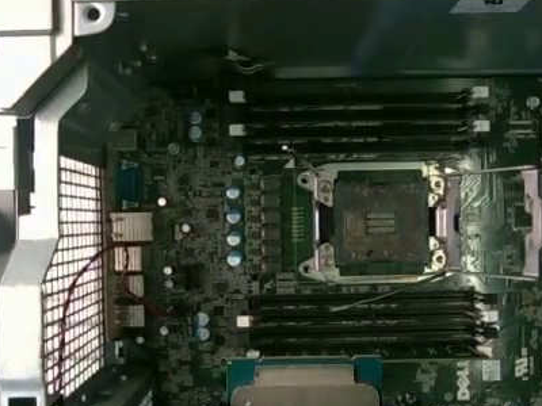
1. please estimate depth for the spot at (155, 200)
337 mm
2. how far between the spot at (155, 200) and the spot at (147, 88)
74 mm
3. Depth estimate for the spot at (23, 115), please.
202 mm
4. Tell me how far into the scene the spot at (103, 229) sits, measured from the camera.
302 mm
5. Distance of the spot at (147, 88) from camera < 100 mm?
no
